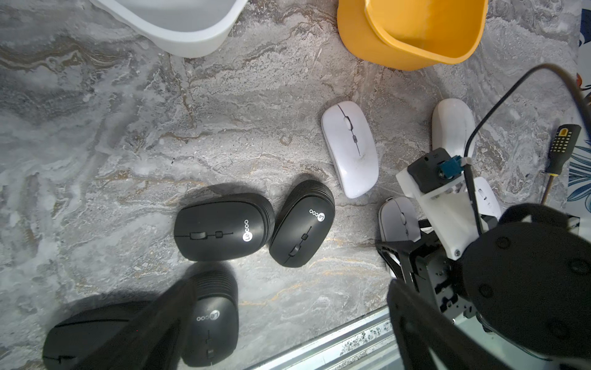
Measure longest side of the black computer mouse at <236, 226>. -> The estimated length of the black computer mouse at <236, 226> is 9.6 cm.
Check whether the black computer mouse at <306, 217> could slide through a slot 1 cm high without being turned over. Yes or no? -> no
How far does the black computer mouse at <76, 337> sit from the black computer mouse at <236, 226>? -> Between the black computer mouse at <236, 226> and the black computer mouse at <76, 337>, the distance is 15.2 cm.
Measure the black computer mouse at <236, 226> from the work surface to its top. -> The black computer mouse at <236, 226> stands 3.2 cm high.
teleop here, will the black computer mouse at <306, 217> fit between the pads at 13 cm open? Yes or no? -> yes
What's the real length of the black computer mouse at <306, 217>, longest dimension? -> Along its longest axis, the black computer mouse at <306, 217> measures 9.7 cm.
